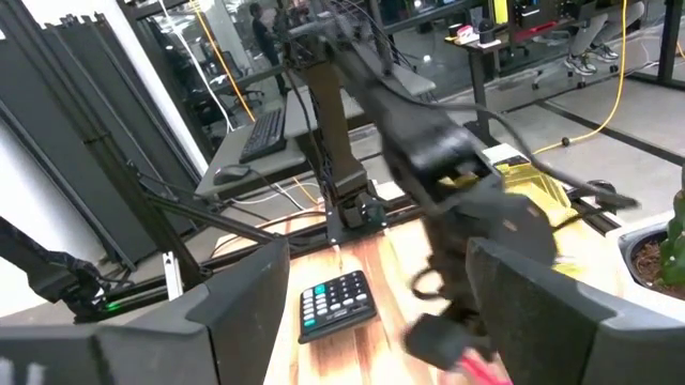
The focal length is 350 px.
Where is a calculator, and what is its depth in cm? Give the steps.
Pixel: (336, 303)
Edges: (301, 317), (370, 293)
Apparent span = sqrt((370 - 301)^2 + (317 - 293)^2) = 73 px
Actual span ≈ 11.2 cm
Depth = focal length * actual span / apparent span = 350 * 11.2 / 73 = 53.7 cm
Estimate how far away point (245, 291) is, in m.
0.072
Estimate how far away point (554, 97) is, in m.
3.036
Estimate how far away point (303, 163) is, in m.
1.025
